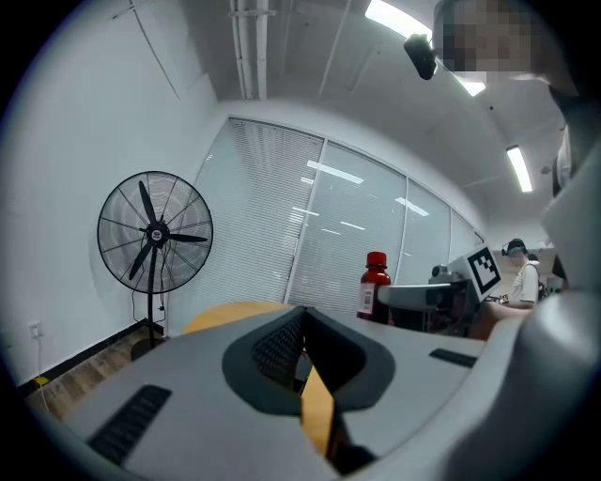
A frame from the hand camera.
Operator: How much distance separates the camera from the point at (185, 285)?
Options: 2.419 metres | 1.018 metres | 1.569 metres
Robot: 1.018 metres
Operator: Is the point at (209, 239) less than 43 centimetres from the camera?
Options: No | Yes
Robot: No
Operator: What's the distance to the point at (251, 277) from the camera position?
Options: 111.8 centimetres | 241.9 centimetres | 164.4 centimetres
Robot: 111.8 centimetres
